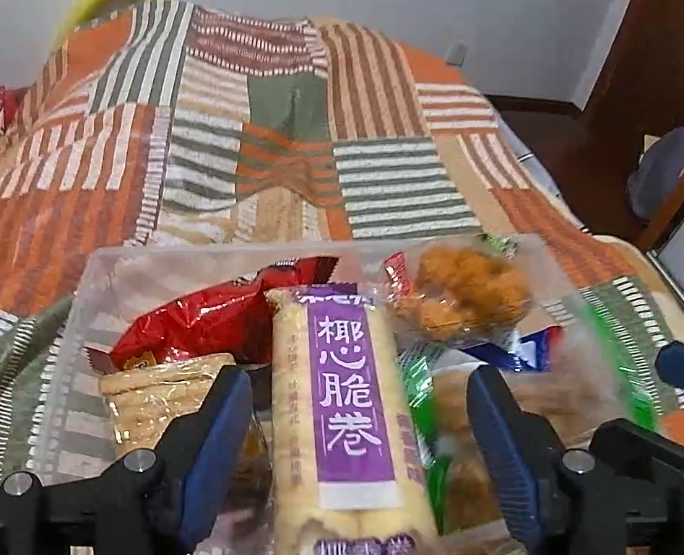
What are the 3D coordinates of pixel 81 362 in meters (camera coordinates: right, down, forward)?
(-0.112, 0.037, 0.164)

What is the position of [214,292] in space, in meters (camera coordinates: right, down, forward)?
(-0.053, 0.007, 0.182)

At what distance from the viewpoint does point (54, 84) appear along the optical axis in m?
0.496

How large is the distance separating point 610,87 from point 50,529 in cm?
238.0

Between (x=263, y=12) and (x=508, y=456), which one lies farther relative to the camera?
(x=263, y=12)

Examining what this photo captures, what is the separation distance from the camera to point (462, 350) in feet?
0.680

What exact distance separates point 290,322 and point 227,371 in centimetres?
4.6

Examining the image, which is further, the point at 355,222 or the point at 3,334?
the point at 355,222

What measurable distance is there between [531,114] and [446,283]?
7.017 feet

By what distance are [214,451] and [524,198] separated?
0.443 meters

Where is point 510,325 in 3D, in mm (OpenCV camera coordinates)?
(81, 24, 204)

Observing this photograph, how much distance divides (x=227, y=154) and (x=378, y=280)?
297mm

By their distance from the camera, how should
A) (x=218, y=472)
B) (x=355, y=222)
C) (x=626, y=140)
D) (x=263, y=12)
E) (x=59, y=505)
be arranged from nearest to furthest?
(x=59, y=505)
(x=218, y=472)
(x=355, y=222)
(x=263, y=12)
(x=626, y=140)

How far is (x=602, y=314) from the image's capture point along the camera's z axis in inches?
11.51

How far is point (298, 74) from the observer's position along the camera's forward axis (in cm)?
52.8

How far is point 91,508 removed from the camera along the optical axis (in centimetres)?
6.6

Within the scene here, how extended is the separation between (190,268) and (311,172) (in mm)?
285

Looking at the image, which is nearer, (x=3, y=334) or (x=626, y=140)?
(x=3, y=334)

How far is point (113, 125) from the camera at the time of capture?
15.20 inches

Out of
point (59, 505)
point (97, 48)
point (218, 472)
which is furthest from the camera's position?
point (97, 48)

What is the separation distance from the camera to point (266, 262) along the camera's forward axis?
0.731ft

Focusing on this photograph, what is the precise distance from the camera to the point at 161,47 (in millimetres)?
453

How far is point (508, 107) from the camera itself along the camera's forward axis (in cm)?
191.4
